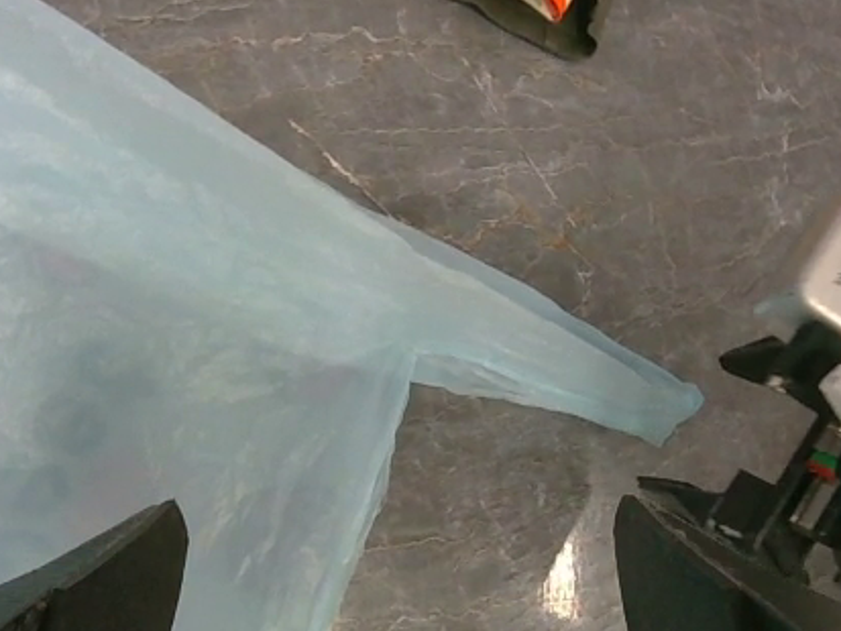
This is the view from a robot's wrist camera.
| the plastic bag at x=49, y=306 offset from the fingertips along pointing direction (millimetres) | 124 |
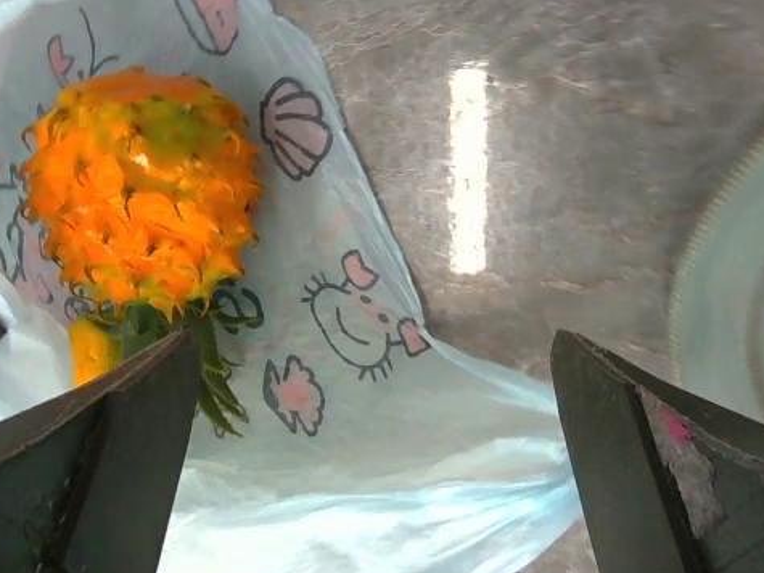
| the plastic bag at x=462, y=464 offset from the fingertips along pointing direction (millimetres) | 48 |
